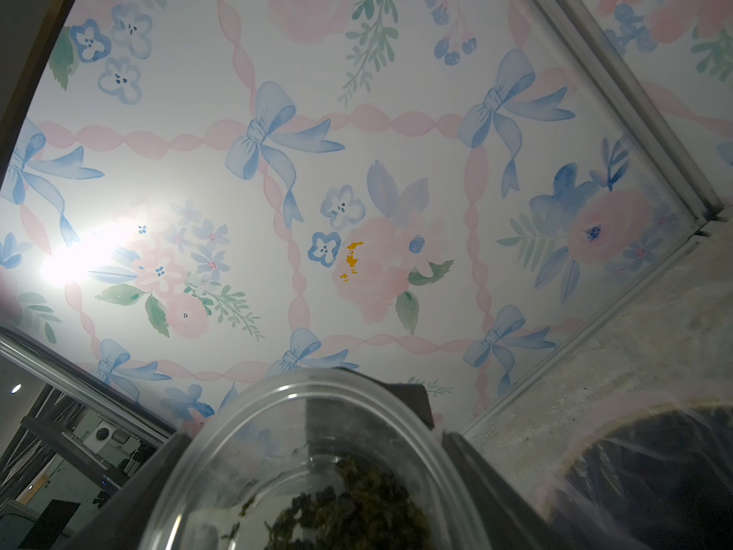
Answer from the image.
pixel (647, 174) camera distance (cm): 61
pixel (479, 310) camera depth (cm): 64
lens-to-pixel (332, 355) distance (cm): 62
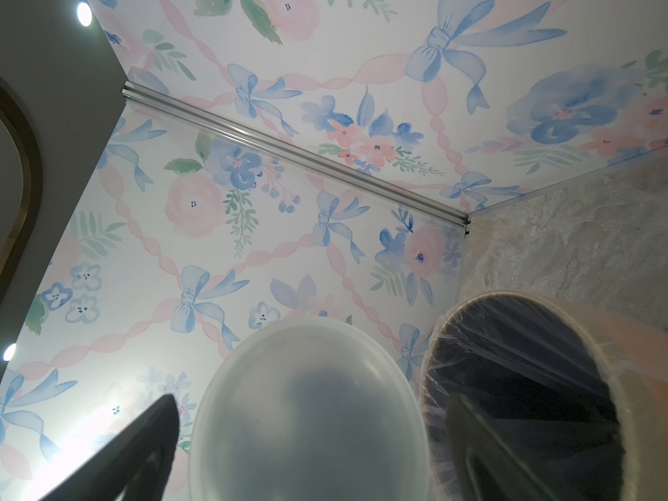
pixel (291, 65) camera distance (cm): 50
pixel (386, 341) camera depth (cm): 76
lens-to-pixel (621, 342) distance (cm): 22
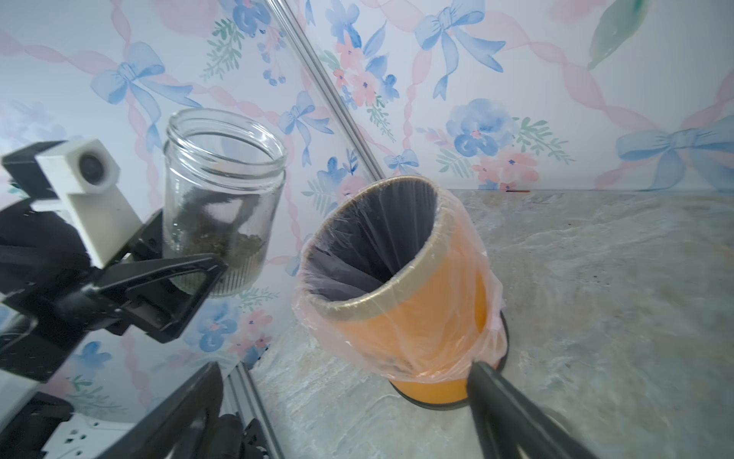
pixel (328, 156) camera distance (cm): 85
the bin at (417, 329) camera depth (cm): 29
lens-to-pixel (397, 405) distance (cm): 44
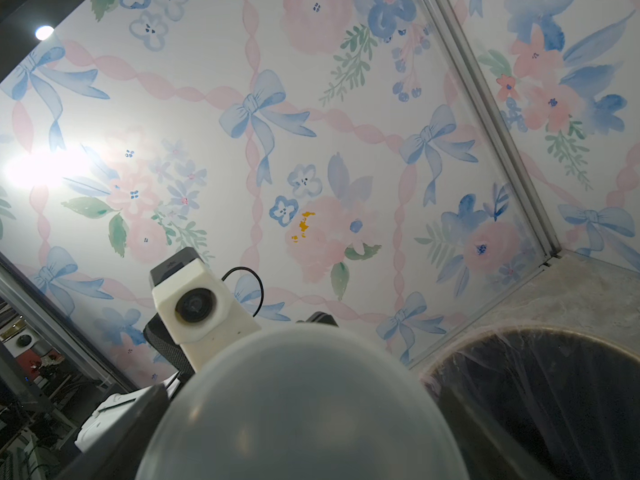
pixel (619, 452) camera distance (cm): 30
pixel (138, 113) camera depth (cm): 55
lens-to-pixel (525, 443) distance (cm): 38
